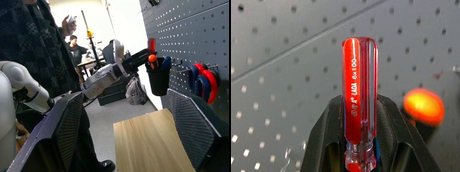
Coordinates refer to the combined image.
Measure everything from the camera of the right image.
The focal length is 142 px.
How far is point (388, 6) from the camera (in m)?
0.173
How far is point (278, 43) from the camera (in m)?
0.171
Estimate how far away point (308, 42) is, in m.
0.175
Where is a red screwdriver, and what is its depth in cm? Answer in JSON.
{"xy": [359, 96], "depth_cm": 7.8}
